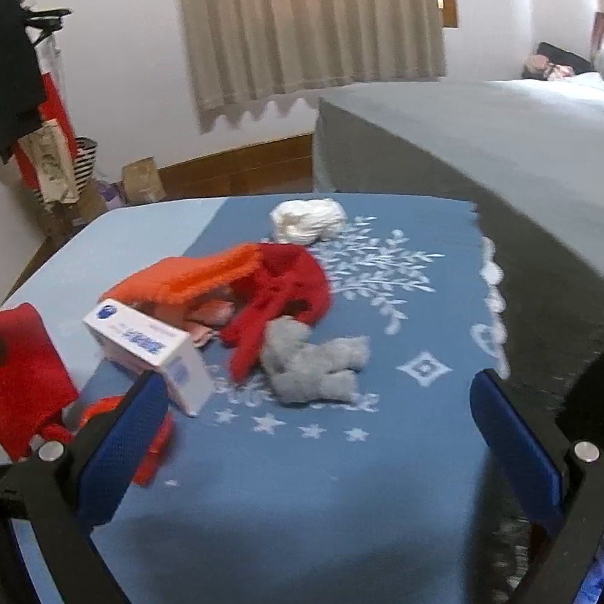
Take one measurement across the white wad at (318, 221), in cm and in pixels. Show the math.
Physical size ≈ 7.8 cm
Edges: (272, 224), (346, 220)
Size in the image = √((346 − 272)² + (224 − 220)²) = 74 px
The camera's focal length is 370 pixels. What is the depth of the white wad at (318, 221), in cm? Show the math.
Distance = focal length × physical size / size in the image = 370 × 7.8 / 74 = 39.0 cm
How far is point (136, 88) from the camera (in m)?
1.717
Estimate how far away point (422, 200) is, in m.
0.444
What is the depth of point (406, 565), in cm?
13.5
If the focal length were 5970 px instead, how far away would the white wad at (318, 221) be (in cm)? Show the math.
Distance = focal length × physical size / size in the image = 5970 × 7.8 / 74 = 629.3 cm
